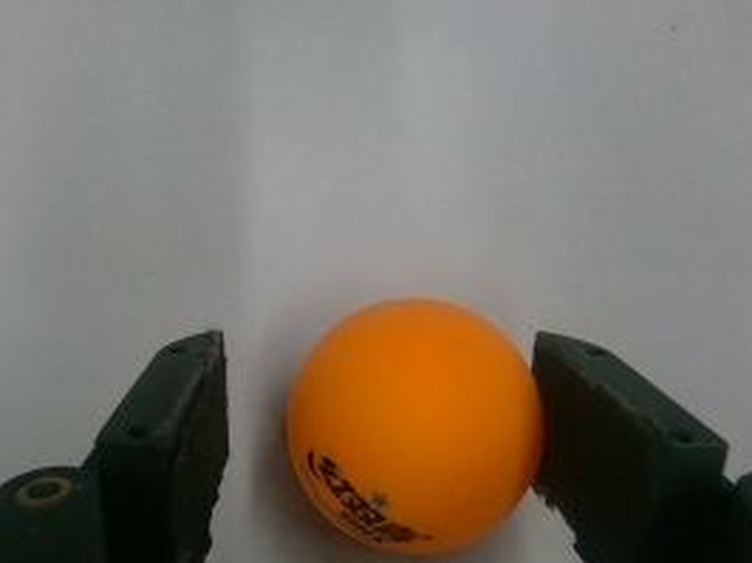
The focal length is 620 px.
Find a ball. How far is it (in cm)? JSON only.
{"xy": [414, 422], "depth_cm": 8.4}
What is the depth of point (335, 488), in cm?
8.7
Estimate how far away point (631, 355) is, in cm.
12.3
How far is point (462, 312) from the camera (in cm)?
8.3
